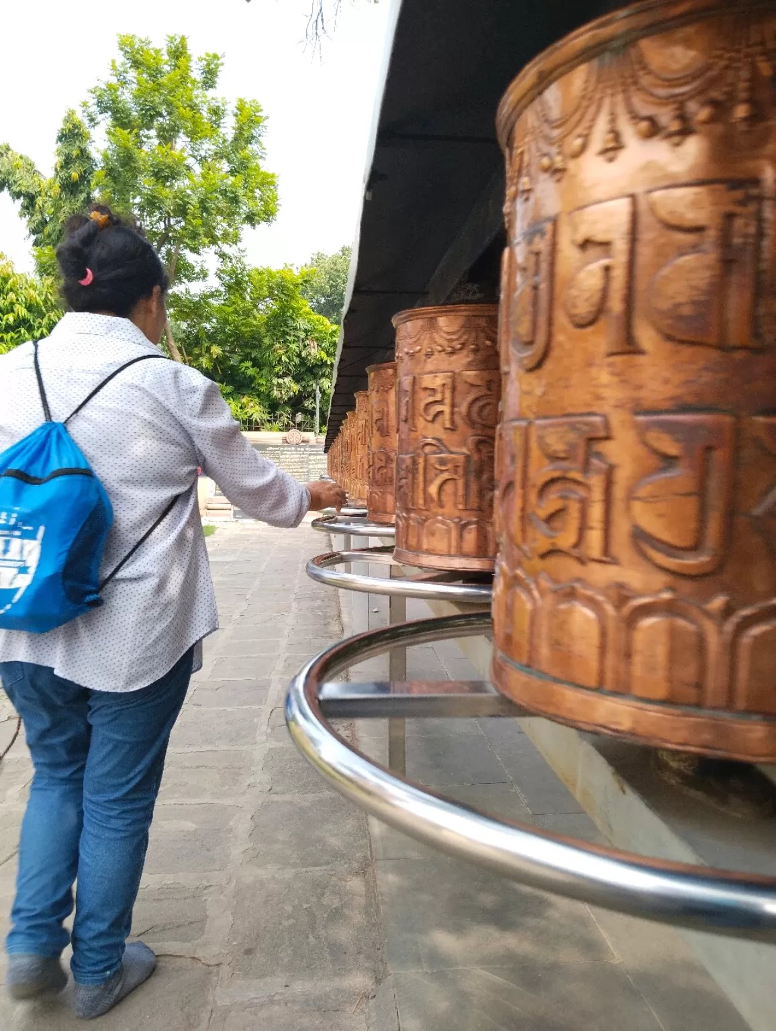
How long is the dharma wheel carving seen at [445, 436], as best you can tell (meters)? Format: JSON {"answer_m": 0.6}
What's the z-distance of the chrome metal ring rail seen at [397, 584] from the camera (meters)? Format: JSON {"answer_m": 2.2}
